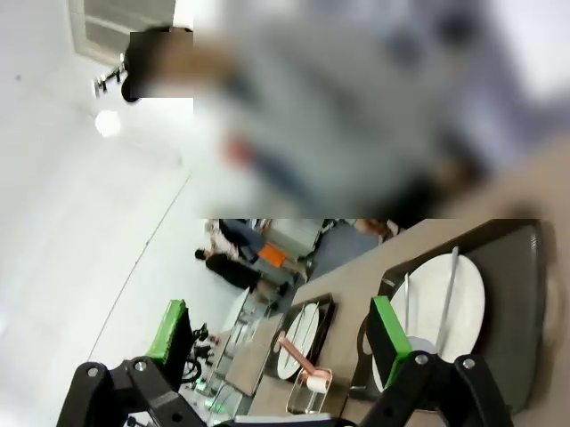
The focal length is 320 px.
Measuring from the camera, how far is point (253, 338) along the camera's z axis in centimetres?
253.8

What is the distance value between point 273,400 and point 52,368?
4.25 metres

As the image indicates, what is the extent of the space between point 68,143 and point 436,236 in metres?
5.46

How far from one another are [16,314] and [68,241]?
1.38 meters

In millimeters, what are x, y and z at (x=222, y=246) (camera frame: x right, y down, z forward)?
(-944, 405, 4684)

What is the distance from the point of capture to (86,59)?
393.6 cm

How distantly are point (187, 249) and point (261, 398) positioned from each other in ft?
13.84

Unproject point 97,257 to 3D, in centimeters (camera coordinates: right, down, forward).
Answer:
(-277.1, 56.1, 417.2)

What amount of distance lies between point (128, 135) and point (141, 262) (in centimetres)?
221.2

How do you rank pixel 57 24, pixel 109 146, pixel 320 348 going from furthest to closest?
pixel 109 146
pixel 57 24
pixel 320 348

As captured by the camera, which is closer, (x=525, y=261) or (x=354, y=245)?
(x=525, y=261)

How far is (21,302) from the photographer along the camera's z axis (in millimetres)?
3338

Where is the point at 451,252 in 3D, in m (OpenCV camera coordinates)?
(0.280, 0.056, 0.501)

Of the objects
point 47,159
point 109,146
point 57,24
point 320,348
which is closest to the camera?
point 320,348

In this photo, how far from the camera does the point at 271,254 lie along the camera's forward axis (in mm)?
4491

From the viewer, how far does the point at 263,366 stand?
1975 millimetres

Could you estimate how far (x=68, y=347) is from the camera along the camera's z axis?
353.4 cm

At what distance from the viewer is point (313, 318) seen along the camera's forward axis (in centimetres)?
96.0

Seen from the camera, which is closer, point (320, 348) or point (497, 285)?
point (497, 285)

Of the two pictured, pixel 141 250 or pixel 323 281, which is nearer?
pixel 323 281

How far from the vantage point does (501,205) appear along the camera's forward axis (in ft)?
1.48

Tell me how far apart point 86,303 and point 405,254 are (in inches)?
181.08

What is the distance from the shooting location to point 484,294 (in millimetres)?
394
